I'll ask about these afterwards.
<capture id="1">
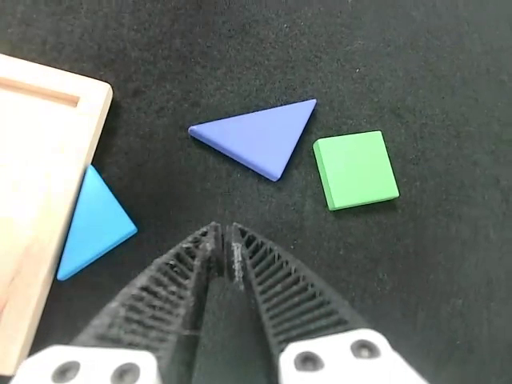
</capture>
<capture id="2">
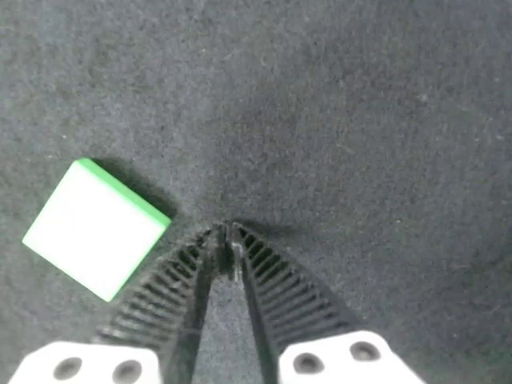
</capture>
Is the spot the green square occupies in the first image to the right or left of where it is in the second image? right
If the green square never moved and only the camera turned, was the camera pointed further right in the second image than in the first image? yes
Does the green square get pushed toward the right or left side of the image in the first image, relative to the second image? right
